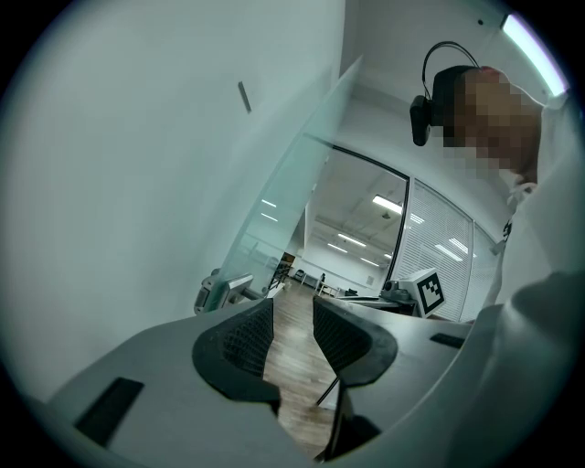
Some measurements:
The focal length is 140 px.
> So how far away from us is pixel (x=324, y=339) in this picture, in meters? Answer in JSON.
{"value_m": 0.079}
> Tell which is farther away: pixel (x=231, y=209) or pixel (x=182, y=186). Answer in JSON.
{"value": "pixel (x=231, y=209)"}
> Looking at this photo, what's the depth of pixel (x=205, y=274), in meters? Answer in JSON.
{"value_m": 0.412}
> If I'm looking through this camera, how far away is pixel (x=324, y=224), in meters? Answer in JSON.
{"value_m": 4.385}
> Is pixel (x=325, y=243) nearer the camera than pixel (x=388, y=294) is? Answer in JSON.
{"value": false}
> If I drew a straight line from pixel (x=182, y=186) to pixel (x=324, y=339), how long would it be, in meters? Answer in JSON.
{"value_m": 0.347}
